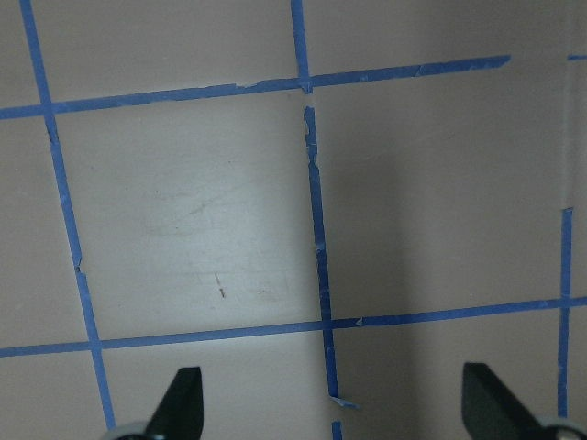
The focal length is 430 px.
- does the spot at column 366, row 388 sit closer to the lens than the spot at column 548, row 97 does
(yes/no)
- No.
- Quick one: depth of the spot at column 361, row 202? Measure in millimeters. Answer in a sentence.
- The spot at column 361, row 202 sits about 409 mm away.
- How far back from the lens is the spot at column 3, row 386? Measure in millimeters. Answer in a sentence.
- It's roughly 450 mm from the lens.
- The spot at column 126, row 50 is how far from the camera? Measure in millimeters. Tell me briefly.
- Maybe 382 mm.
